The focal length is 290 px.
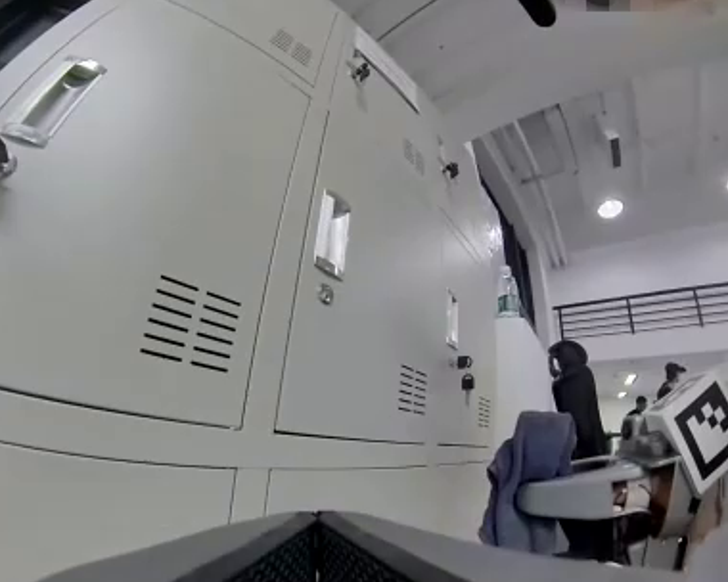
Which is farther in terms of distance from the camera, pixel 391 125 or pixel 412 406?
pixel 391 125

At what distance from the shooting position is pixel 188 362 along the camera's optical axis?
17.7 cm

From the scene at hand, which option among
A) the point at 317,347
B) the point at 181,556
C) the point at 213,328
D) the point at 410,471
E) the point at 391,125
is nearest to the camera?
the point at 181,556

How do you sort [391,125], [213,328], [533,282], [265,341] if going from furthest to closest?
[533,282], [391,125], [265,341], [213,328]

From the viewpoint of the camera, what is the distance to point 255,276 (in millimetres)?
241

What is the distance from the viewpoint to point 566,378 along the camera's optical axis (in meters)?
1.306

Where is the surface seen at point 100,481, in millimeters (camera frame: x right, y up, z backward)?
(-160, -109, -106)

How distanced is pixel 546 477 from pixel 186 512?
276mm

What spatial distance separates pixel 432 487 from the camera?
366 mm

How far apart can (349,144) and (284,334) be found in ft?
0.993

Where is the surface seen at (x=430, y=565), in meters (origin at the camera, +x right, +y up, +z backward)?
(0.021, -0.071, -0.055)

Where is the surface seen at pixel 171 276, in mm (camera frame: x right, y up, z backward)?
(-138, 16, -185)

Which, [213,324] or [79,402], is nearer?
[79,402]

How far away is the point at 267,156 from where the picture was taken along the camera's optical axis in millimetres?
289

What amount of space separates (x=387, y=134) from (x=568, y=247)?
621.3 centimetres

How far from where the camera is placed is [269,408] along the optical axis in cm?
21.4

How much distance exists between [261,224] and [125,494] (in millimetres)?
244

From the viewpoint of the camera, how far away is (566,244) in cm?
524.8

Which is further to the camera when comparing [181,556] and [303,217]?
[303,217]

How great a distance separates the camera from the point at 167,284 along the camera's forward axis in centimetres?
18.1

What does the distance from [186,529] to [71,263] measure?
0.664 feet

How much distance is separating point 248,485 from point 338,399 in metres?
0.122

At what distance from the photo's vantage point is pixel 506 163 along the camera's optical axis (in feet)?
13.756
